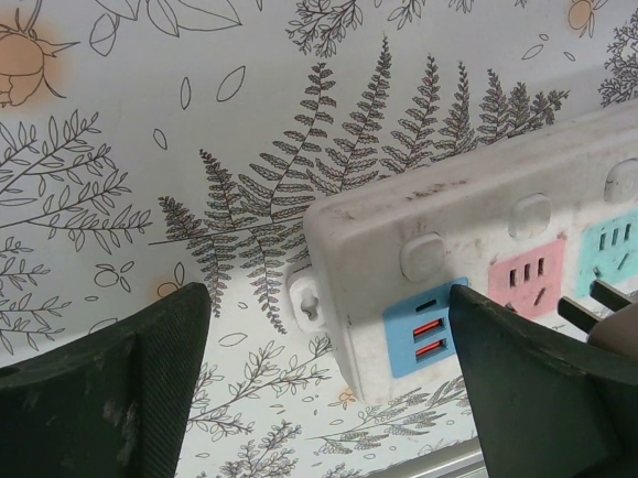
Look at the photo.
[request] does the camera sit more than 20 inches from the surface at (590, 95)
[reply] No.
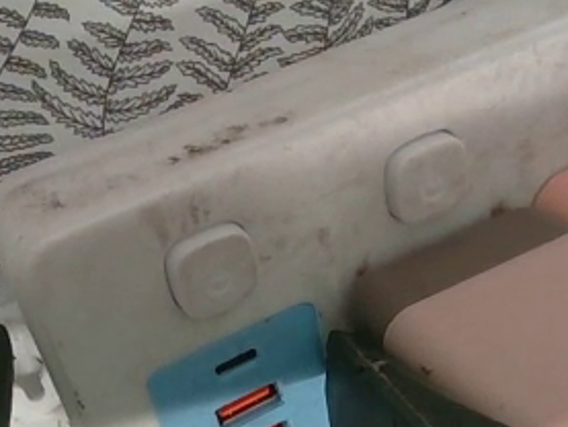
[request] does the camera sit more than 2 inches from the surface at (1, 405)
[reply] Yes.
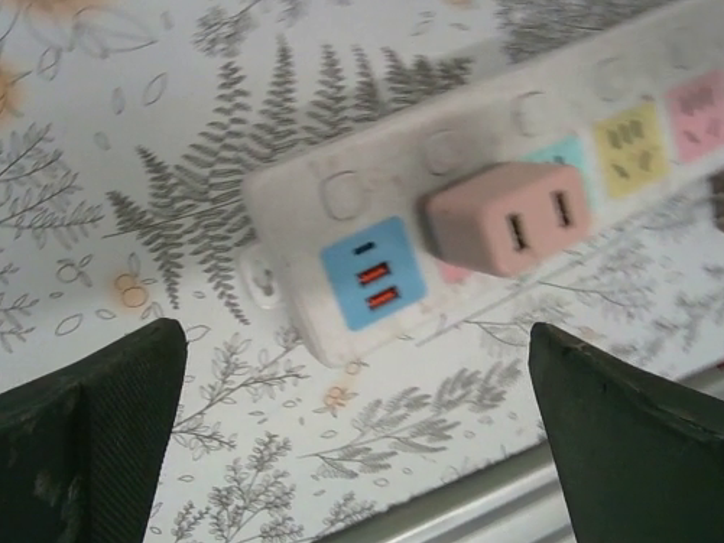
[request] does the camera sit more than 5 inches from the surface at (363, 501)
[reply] Yes.
